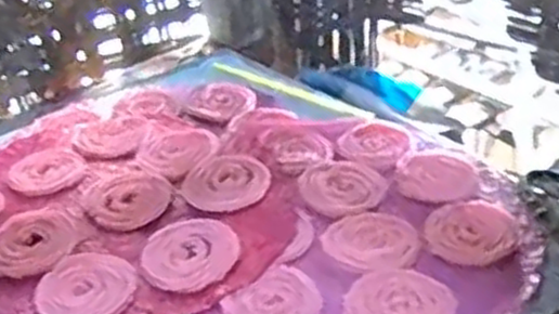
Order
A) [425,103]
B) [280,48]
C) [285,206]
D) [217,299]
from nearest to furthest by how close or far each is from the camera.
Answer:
[217,299] < [285,206] < [425,103] < [280,48]

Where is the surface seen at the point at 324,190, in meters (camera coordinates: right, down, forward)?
(0.044, 0.032, 0.799)

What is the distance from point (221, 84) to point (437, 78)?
0.441 meters

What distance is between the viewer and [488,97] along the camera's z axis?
1240 mm

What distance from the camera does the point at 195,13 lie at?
1366 millimetres

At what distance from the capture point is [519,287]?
26.33 inches

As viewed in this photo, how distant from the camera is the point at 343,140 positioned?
88.3 centimetres

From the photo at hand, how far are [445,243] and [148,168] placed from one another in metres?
0.314

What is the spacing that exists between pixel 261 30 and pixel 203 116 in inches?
17.65

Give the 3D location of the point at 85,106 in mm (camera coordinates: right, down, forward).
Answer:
(-241, -62, 1010)

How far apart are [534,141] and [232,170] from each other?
0.490 metres

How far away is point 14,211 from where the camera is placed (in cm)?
80.5

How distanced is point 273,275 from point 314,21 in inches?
27.54

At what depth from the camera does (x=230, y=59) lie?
1.090 meters

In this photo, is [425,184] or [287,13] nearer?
[425,184]

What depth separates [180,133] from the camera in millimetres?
914

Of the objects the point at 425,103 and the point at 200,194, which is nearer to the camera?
the point at 200,194

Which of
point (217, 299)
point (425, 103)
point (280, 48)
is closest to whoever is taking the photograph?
point (217, 299)

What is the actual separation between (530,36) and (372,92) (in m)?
0.327

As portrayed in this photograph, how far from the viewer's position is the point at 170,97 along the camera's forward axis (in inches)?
39.27

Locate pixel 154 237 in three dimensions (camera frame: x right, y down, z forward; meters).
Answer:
(-0.114, 0.074, 0.751)

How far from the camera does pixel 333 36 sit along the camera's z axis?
51.25 inches

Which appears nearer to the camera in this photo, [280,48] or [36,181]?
[36,181]
